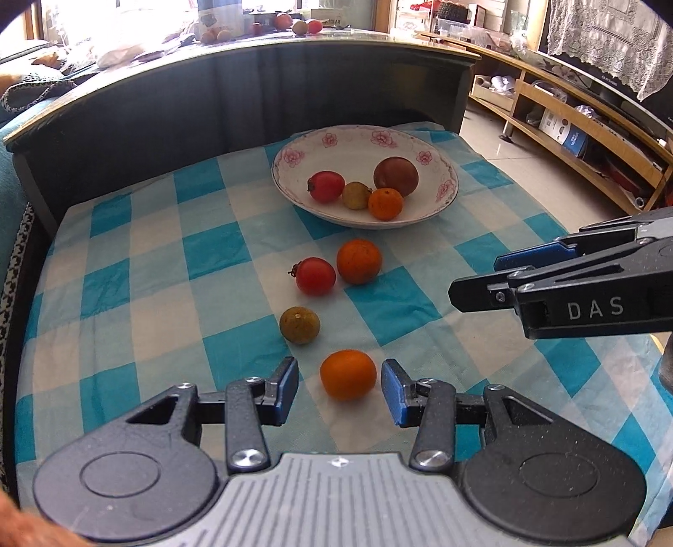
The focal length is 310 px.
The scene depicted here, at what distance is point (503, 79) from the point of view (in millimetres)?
1107

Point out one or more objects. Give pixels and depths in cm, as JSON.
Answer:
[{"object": "shiny red tomato", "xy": [316, 275], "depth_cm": 22.4}, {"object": "small orange", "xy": [348, 375], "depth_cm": 17.3}, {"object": "dull green-brown fruit", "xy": [300, 325], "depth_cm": 19.9}, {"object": "bowl", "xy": [446, 185], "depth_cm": 28.7}, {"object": "soft cloth", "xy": [210, 252], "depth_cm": 25.8}]

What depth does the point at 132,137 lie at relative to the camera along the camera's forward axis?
266 millimetres

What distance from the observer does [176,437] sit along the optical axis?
0.06 m

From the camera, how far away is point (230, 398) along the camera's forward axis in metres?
0.09

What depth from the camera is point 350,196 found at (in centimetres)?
27.6

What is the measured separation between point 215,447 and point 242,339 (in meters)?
0.08

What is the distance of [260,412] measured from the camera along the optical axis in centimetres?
10.0

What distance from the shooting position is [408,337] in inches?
8.57

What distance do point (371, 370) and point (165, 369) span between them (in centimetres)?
14.0

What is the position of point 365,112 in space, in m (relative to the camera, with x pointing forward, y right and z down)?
(0.377, 0.035, -0.245)

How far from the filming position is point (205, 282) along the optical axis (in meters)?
0.24

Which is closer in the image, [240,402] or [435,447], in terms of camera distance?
[435,447]

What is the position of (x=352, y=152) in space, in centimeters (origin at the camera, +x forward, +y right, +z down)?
(34.2, 1.5, -16.3)

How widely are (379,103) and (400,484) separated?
0.44 m

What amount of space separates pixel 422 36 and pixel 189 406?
2068mm

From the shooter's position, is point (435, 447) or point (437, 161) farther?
point (437, 161)

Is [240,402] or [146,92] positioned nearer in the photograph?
[240,402]
